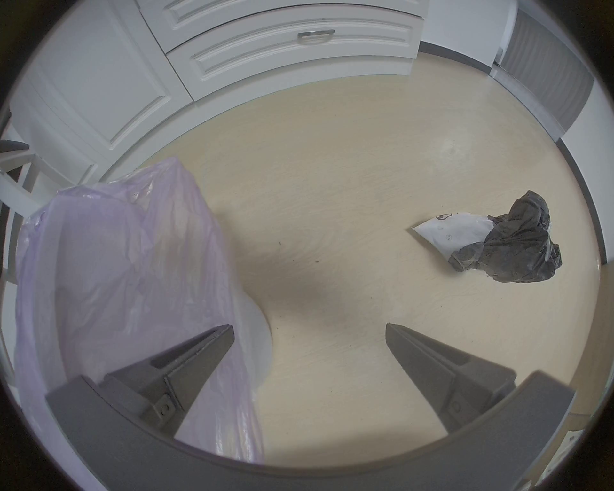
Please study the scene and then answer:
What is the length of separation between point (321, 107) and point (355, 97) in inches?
4.22

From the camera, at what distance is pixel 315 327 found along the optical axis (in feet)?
0.718

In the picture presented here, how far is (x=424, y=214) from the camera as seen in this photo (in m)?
0.242

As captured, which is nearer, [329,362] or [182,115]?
[329,362]

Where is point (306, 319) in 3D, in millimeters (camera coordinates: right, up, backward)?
(0, -104, -224)

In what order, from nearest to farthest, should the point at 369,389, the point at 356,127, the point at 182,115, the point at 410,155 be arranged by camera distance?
the point at 369,389, the point at 410,155, the point at 356,127, the point at 182,115

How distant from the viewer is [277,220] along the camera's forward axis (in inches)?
10.72

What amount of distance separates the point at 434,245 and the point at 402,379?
20.6 cm

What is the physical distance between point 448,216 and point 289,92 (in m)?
0.540

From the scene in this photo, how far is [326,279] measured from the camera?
23.6 cm

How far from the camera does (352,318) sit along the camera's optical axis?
0.216 metres

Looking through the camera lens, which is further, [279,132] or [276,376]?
[279,132]

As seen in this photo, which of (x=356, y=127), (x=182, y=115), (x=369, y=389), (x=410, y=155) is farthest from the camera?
(x=182, y=115)

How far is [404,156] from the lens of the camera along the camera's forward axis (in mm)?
280

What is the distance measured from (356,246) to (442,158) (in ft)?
0.948

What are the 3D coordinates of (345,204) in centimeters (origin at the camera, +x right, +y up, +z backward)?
(6.3, 6.8, -26.5)

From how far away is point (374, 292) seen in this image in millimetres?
222

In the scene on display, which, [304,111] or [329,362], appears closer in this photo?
[329,362]

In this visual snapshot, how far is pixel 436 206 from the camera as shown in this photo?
0.243 m

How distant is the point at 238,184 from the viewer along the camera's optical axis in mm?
307

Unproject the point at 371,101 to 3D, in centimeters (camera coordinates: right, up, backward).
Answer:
(17.6, 39.3, -34.3)

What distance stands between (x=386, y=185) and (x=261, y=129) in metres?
0.322

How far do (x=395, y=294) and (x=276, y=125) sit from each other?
44.0cm
